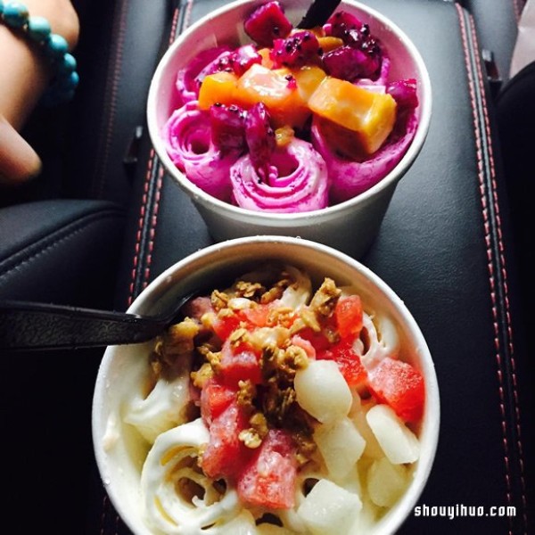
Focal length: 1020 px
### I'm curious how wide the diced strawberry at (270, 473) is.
1.6 cm

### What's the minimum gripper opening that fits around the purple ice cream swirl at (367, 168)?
3.7 cm

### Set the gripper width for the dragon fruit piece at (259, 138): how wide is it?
1.0 cm

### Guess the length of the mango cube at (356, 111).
3.1 cm

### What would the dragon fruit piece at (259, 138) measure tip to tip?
2.7 cm

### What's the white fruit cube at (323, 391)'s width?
1.6 cm

